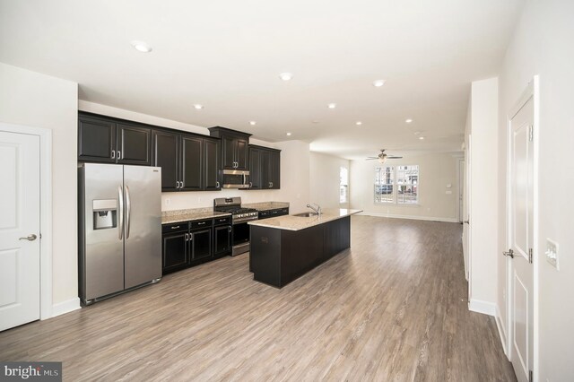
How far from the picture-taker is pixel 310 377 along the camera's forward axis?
1.91 m

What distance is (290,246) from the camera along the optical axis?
145 inches

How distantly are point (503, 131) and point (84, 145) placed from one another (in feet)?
16.2

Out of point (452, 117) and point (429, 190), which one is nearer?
point (452, 117)

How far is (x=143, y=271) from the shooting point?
3.57 meters

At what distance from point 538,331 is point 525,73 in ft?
5.42

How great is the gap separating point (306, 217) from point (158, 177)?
100 inches

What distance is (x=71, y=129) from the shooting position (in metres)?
2.96

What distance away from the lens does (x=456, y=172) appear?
9.44 metres

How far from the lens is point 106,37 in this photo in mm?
2064

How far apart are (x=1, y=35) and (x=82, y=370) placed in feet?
9.42

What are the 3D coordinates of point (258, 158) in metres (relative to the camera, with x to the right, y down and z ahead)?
(-0.73, -0.84, 6.30)

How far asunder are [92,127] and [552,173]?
4626mm

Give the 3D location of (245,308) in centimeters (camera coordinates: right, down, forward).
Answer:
(-51, 144, 298)

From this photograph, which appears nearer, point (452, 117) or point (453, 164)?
point (452, 117)

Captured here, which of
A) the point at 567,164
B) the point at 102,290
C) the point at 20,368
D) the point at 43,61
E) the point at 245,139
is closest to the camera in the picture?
the point at 567,164

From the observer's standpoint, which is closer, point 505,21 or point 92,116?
point 505,21

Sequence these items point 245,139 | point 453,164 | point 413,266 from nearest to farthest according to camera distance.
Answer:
point 413,266 → point 245,139 → point 453,164

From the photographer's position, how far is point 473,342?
2.35m

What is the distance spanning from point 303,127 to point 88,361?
4.78 meters

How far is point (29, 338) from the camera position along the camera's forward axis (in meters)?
2.42

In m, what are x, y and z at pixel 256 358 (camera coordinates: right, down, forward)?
(-0.26, 1.45, 2.12)

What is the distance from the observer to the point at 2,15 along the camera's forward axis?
5.99 feet
